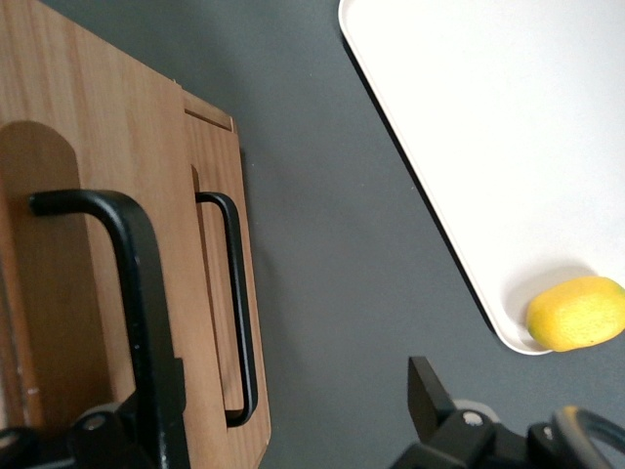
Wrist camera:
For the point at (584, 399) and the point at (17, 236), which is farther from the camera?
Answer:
the point at (584, 399)
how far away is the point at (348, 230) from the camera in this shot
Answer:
~0.375 m
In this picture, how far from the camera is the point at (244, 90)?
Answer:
~0.375 m
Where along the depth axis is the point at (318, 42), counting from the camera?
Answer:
~0.357 m
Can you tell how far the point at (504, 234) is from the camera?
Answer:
~0.348 m
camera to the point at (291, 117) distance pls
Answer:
~0.371 m
